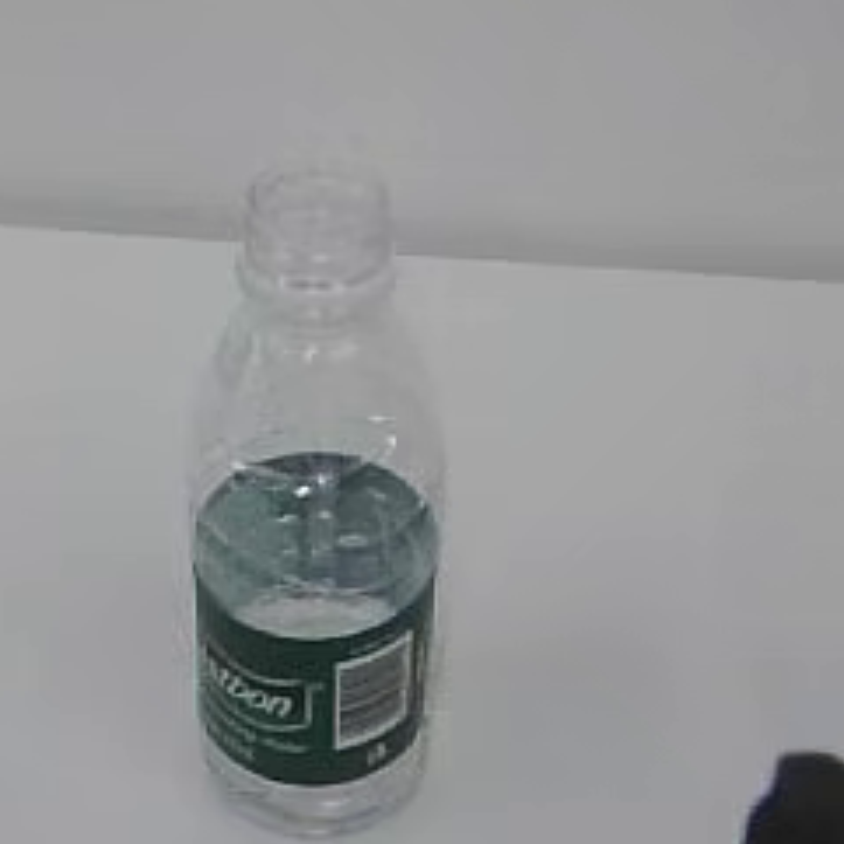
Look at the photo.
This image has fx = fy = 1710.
will need to grip the bottle located at 309,513, how wide is it
Reply in plain English.

0.056 m or so.

From the camera, how far is the bottle located at 309,513? Reply in plain English.

0.368 m or so.

